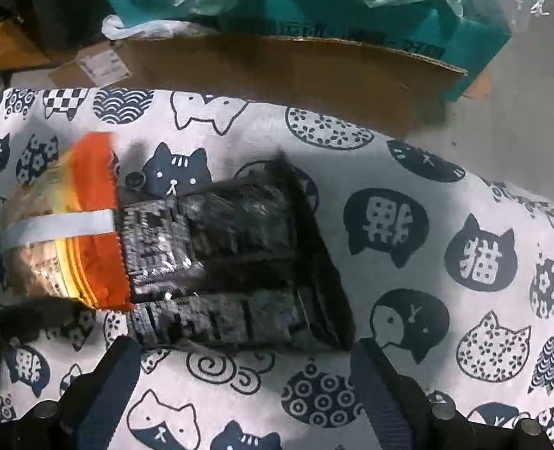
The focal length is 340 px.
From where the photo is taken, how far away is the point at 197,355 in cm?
15.7

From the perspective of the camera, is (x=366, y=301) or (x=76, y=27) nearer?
(x=366, y=301)

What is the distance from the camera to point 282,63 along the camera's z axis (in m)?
0.29

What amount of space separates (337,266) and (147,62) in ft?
0.96

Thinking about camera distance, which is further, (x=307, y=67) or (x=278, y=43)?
(x=307, y=67)

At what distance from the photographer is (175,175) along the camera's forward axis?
164mm

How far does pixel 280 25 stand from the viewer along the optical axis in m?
0.25

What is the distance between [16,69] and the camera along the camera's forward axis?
2.124ft

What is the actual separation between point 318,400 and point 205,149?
13.6cm

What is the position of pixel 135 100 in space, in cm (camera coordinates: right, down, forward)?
(-7.6, -7.0, 16.4)

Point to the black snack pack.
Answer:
(232, 264)

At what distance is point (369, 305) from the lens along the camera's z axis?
151 millimetres

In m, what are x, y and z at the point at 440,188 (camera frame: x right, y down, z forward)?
(0.075, -0.018, 0.140)

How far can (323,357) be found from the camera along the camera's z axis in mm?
152

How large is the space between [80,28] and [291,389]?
0.37m

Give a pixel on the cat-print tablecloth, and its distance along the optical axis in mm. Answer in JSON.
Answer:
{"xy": [504, 287], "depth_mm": 134}

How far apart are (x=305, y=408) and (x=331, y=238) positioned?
85mm

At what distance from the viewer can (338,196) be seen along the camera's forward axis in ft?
0.50

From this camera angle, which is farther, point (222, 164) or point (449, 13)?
point (449, 13)
